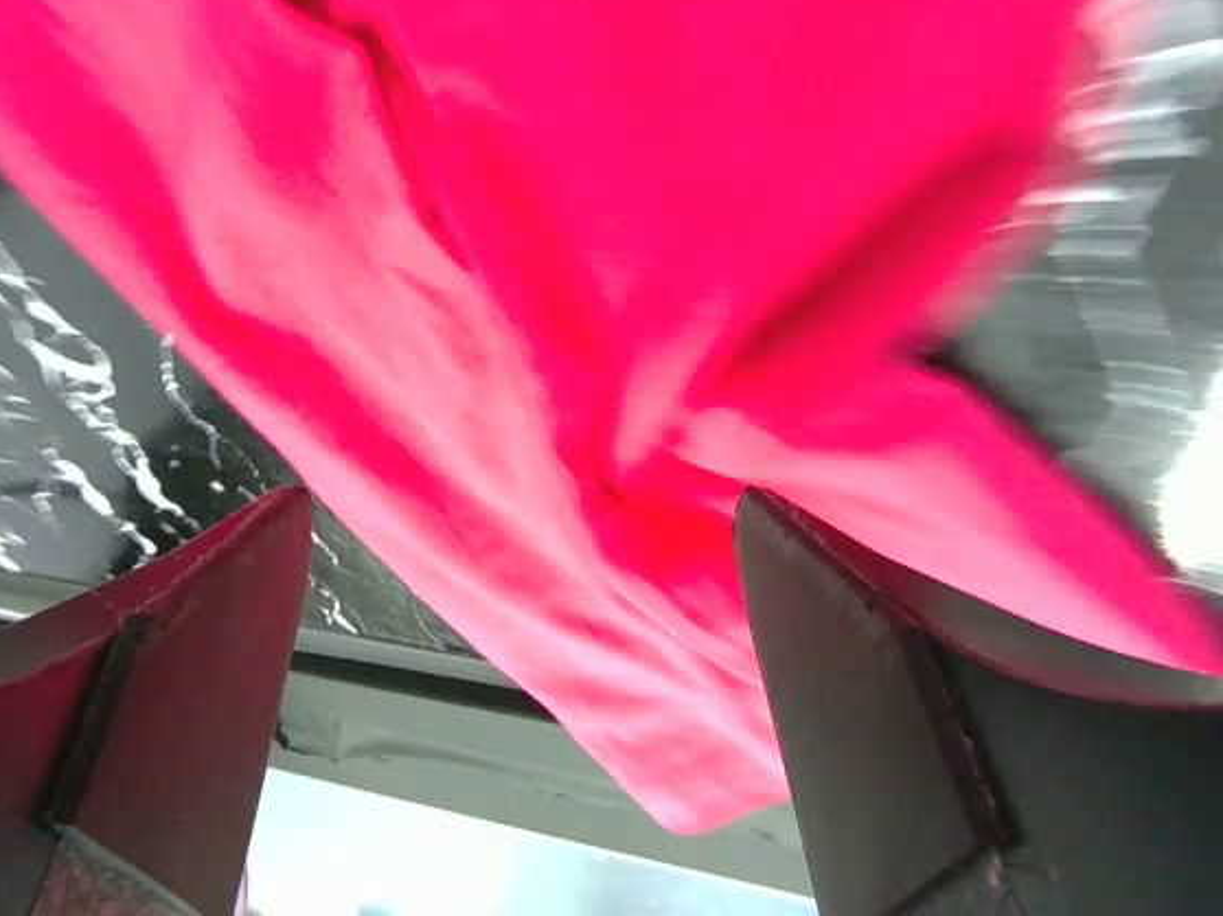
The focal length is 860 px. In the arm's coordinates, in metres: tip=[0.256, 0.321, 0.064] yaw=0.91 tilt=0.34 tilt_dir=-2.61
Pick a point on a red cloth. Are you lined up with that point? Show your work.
Red cloth: at (698, 150)
Spot straight below the gripper: (589, 352)
Gap right in the picture ≈ 0.016 m
Gap up in the picture ≈ 0.046 m
Picture right, in the arm's axes = (cos(yaw), sin(yaw)) = (cos(0.91), sin(0.91)) = (0.614, 0.790)
Picture up, in the arm's axes = (-sin(yaw), cos(yaw)) = (-0.790, 0.614)
Move = gap right × picture right + gap up × picture up = 0.016 × (0.614, 0.790) + 0.046 × (-0.790, 0.614) = (-0.027, 0.041) m
Target = tip + move = (0.256, 0.321) + (-0.027, 0.041) = (0.229, 0.362) m
Length of the move = √((-0.027)² + 0.041²) = 0.049 m
Lined up (within 0.02 m)? 0.049 ≥ 0.02, so no
